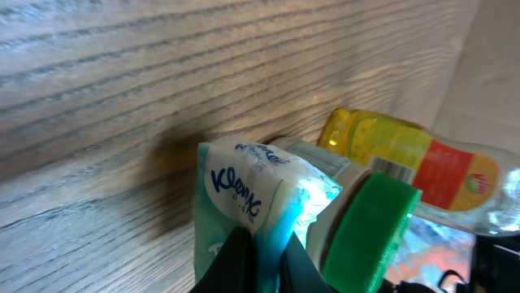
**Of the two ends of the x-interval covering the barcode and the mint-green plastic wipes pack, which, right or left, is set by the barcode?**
right

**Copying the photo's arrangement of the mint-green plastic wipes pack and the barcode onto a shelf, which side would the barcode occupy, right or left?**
right

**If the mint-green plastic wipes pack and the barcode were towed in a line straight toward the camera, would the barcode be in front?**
no

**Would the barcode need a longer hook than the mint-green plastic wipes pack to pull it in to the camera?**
yes

